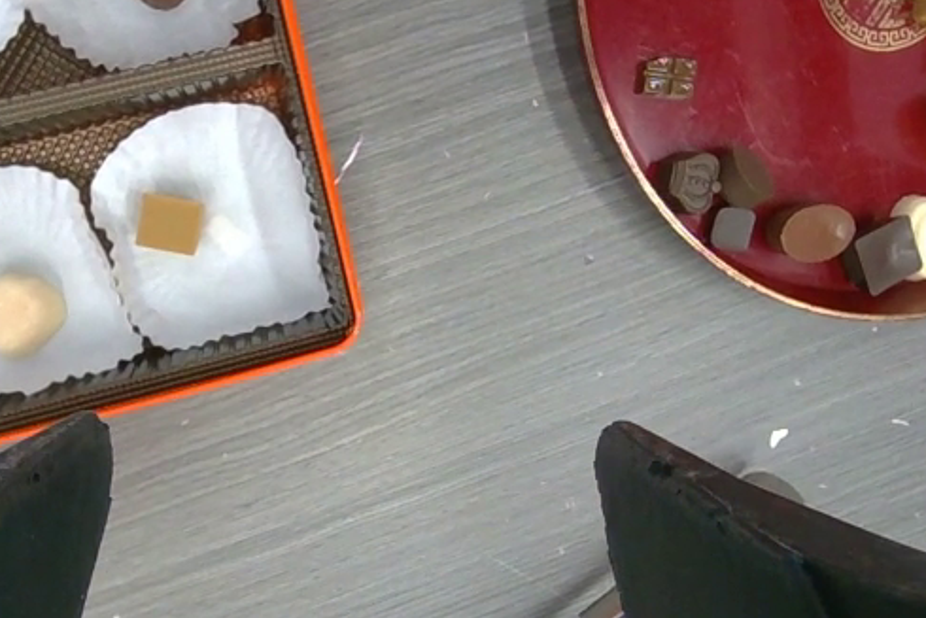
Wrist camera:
After a horizontal flip of this frame, like a selfie preview, where would the oval tan chocolate seen at column 813, row 231 appear: right or left?
left
If crop_x is updated from the oval tan chocolate seen at column 813, row 231's center x to the tan square seen at column 172, row 216's center x, does the crop move toward the right or left?
left
